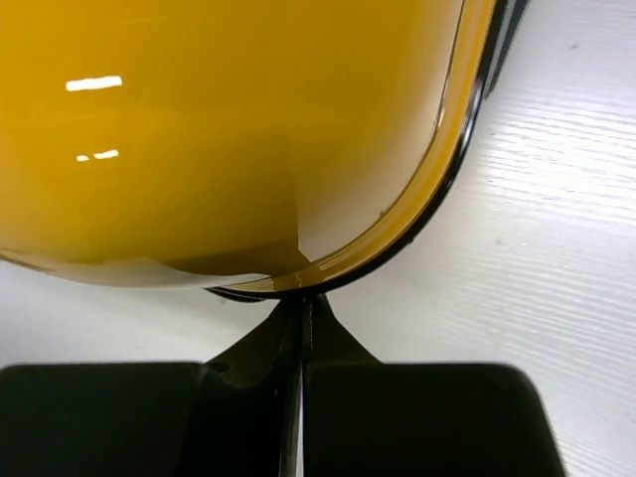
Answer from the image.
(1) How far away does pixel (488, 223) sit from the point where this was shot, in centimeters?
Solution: 23.6cm
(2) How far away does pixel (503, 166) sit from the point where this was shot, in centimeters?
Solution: 23.5cm
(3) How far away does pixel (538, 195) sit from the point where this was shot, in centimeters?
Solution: 22.8cm
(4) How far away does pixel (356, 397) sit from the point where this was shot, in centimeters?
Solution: 3.2cm
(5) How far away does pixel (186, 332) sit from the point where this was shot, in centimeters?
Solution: 31.0cm
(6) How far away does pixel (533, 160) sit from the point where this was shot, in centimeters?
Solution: 22.9cm
